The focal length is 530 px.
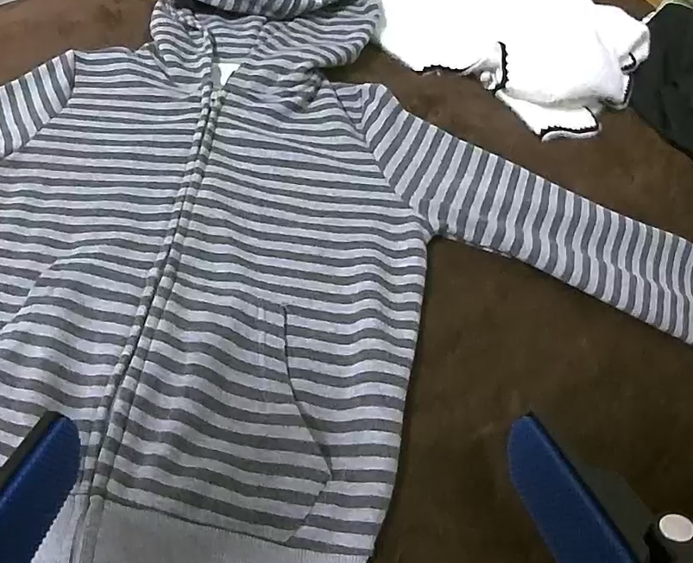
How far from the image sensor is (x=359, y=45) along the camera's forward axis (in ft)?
1.888

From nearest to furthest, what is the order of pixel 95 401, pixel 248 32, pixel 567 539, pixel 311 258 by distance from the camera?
pixel 567 539 → pixel 95 401 → pixel 311 258 → pixel 248 32

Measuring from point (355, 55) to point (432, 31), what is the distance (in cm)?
12.9

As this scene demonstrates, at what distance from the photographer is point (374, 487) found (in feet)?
1.071

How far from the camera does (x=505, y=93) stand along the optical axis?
607 mm

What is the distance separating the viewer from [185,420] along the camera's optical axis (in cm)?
33.1

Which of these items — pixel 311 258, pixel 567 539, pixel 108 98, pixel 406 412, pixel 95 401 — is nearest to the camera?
pixel 567 539

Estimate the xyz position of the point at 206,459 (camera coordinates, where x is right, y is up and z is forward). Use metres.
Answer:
(-0.088, -0.116, 0.320)

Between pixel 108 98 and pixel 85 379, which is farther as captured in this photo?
pixel 108 98

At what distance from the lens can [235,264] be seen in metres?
0.415

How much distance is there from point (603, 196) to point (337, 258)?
1.078ft

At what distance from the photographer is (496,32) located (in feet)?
1.970

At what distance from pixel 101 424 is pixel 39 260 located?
0.539ft

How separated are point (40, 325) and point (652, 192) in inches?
25.94

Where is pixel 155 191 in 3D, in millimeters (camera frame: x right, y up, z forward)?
(-168, 80, 443)

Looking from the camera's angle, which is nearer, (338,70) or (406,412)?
(406,412)

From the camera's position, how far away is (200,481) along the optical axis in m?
0.312

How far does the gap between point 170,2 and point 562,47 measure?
0.499 m

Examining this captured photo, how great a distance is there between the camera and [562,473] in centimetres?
9.0

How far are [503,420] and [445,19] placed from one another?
51.1cm

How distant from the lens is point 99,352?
13.74 inches

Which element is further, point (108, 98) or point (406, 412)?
point (108, 98)

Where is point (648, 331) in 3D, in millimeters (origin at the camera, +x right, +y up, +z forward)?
(291, -49, 448)
